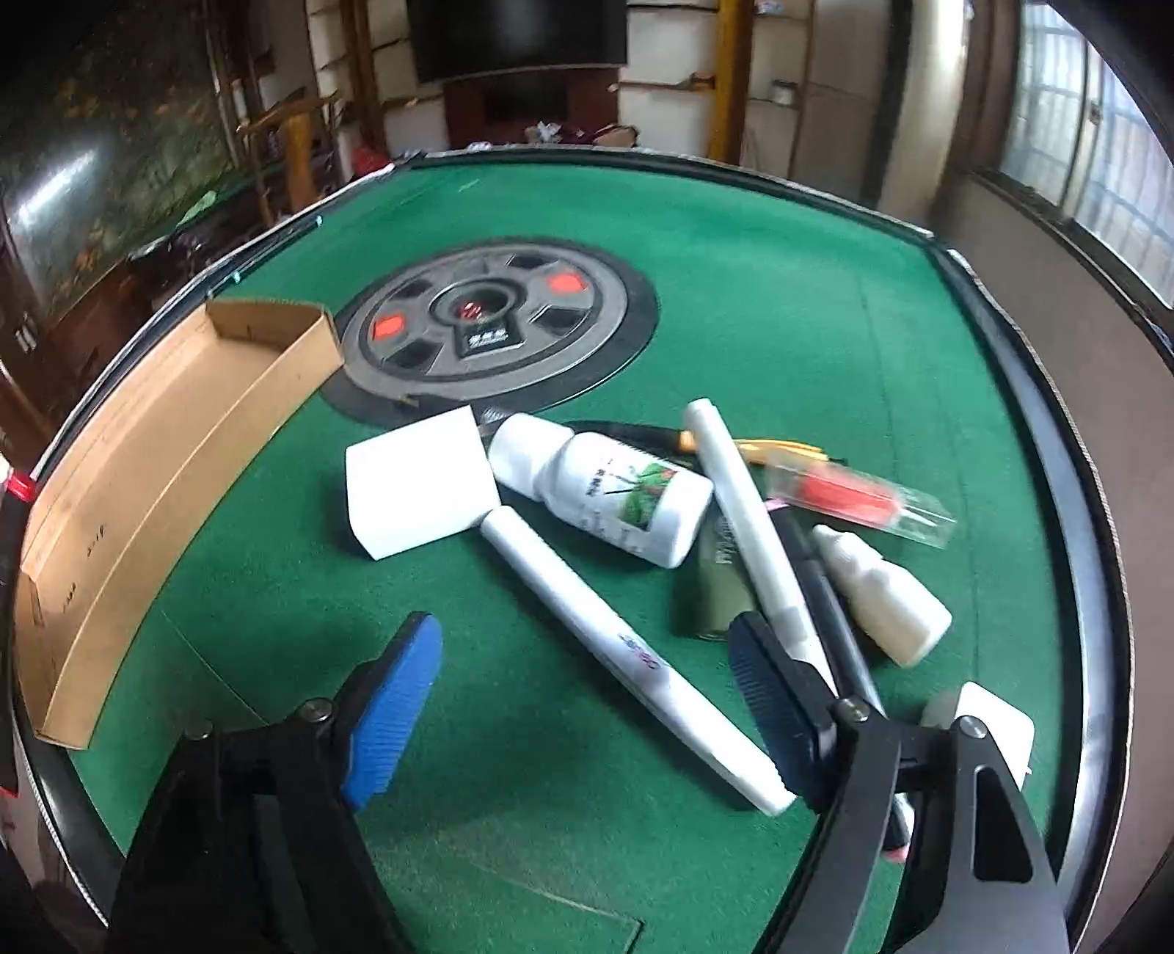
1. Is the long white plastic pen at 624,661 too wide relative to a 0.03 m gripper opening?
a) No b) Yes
a
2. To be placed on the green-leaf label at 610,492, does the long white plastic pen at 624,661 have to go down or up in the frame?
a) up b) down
a
